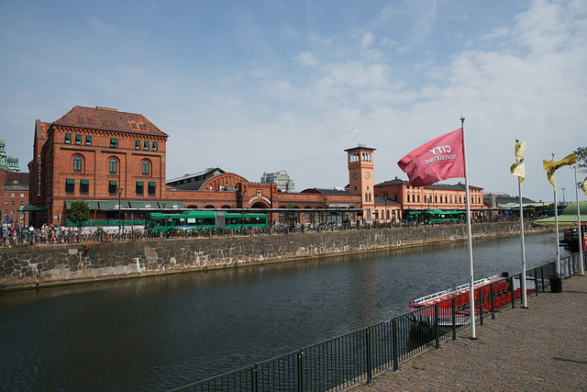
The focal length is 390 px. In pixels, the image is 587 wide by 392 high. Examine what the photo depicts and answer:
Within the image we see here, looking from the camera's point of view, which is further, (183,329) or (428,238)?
(428,238)

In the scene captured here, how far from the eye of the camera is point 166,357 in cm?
1606

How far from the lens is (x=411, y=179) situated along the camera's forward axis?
43.4ft

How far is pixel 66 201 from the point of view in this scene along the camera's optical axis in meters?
50.0

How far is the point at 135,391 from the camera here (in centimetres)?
1320

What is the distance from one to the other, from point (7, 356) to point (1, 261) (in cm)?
1536

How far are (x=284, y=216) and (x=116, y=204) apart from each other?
2620 cm

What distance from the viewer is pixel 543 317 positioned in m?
15.1

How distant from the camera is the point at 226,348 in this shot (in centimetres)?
1675

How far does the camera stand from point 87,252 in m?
32.5

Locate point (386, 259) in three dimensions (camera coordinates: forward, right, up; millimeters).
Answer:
(47812, 11332, -7703)

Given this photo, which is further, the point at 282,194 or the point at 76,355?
the point at 282,194

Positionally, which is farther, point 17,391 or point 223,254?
point 223,254

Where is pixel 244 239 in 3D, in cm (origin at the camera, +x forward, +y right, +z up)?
(4275, -534, -469)

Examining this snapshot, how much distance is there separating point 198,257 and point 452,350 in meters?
30.5

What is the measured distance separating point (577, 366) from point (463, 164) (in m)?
6.39

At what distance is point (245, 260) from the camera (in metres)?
42.4

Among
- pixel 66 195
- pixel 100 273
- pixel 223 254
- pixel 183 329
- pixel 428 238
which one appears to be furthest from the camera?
pixel 428 238

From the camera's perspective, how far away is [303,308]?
76.8 feet

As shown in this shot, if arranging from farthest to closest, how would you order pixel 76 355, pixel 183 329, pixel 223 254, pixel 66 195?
pixel 66 195
pixel 223 254
pixel 183 329
pixel 76 355

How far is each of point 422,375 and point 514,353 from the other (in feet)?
11.0

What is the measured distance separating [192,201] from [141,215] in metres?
7.80

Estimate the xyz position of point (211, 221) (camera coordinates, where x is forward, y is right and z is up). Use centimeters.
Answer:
(4991, -1043, -326)
